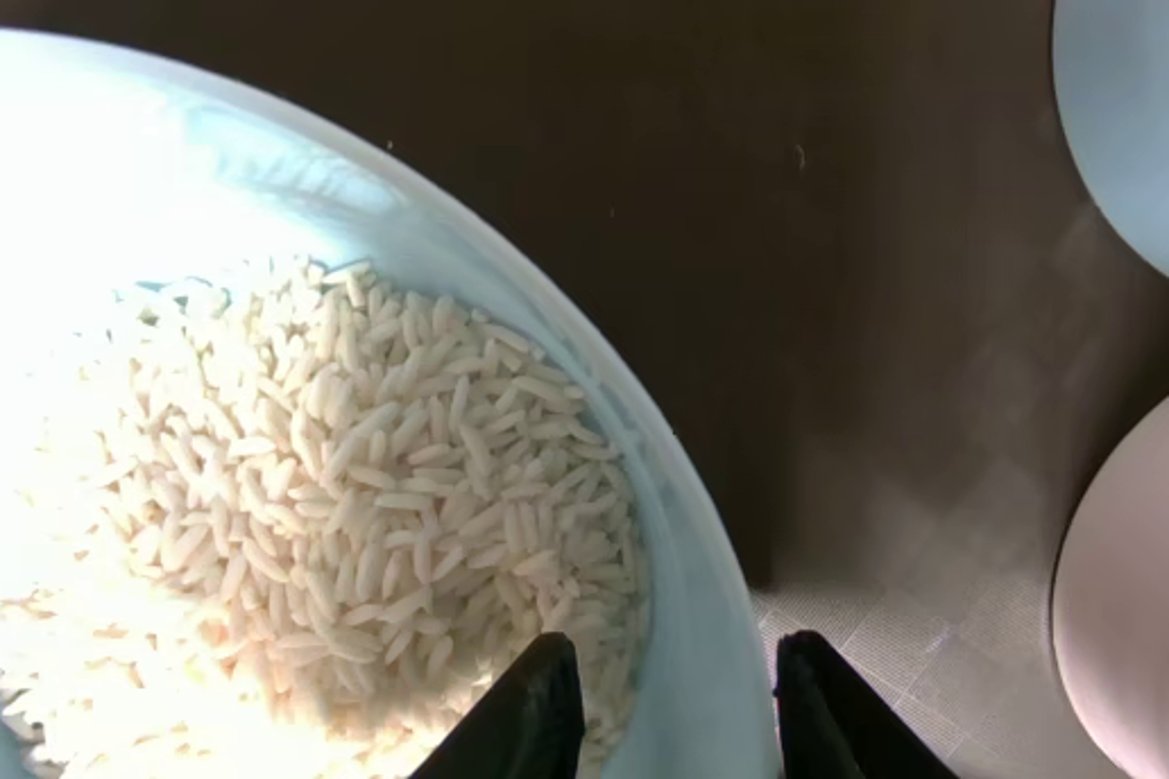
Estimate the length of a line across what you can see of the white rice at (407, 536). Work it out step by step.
True span ≈ 8.3 cm
Edges: (16, 536), (635, 536)
Span in the image = 635 − 16 = 619 px
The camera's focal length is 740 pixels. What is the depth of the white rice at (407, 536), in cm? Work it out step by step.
Depth = focal length × true span ÷ span in the image = 740 × 8.3 ÷ 619 = 9.9 cm
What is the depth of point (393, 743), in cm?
9.6
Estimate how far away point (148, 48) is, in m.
0.095
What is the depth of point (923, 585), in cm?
10.8
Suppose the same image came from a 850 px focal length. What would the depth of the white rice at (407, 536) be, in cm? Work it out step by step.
Depth = focal length × true span ÷ span in the image = 850 × 8.3 ÷ 619 = 11.4 cm
